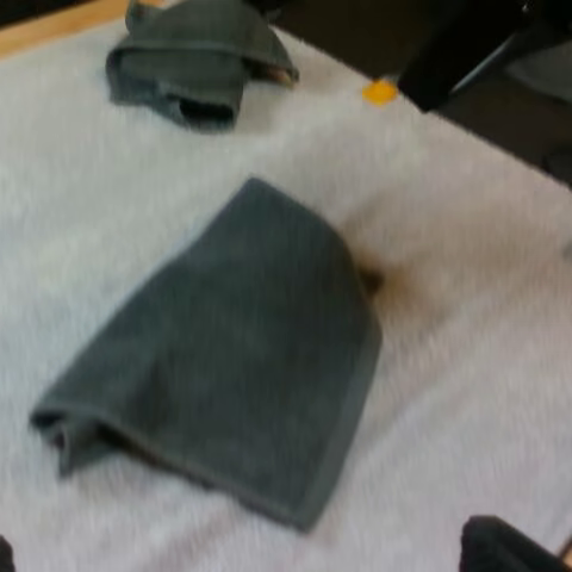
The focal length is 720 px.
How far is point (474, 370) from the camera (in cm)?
47.4
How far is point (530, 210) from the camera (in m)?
0.585
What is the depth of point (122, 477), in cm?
40.5
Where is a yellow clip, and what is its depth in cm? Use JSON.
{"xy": [383, 89], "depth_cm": 68.5}
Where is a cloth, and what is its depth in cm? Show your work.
Position in the image: (186, 60)
Opposite edges: (106, 64), (292, 64)
Size in the image = 292 − 106 = 186 px
Physical size ≈ 17.1 cm
Depth = focal length × physical size ÷ size in the image = 720 × 17.1 ÷ 186 = 66.2 cm
